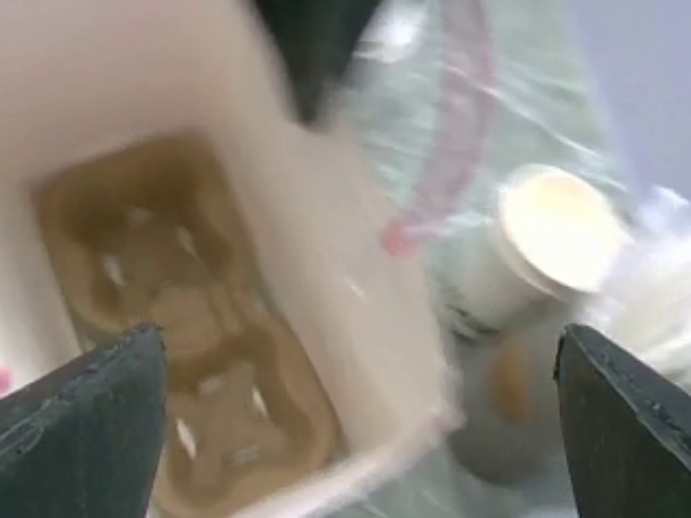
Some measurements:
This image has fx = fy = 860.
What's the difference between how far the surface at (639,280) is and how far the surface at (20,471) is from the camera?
15.3in.
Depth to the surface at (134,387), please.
5.2in.
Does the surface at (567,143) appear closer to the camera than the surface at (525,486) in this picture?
No.
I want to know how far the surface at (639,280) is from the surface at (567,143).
12.3in.
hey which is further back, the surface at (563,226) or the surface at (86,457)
The surface at (563,226).
